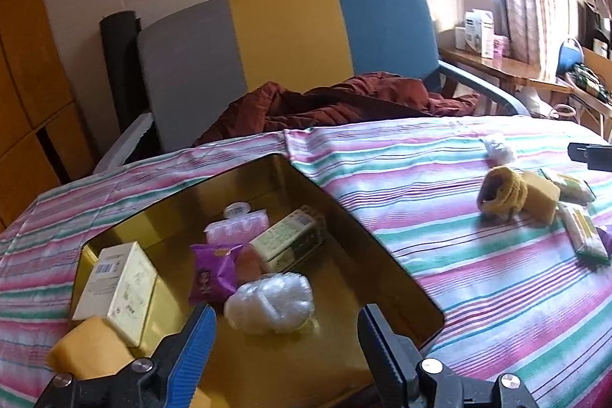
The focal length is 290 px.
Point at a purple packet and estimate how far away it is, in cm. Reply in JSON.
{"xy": [215, 283], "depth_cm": 24.7}
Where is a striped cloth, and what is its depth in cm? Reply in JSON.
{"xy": [525, 309], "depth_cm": 19.1}
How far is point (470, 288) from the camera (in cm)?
22.2
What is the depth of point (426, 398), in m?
0.065
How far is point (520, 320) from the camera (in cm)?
18.4
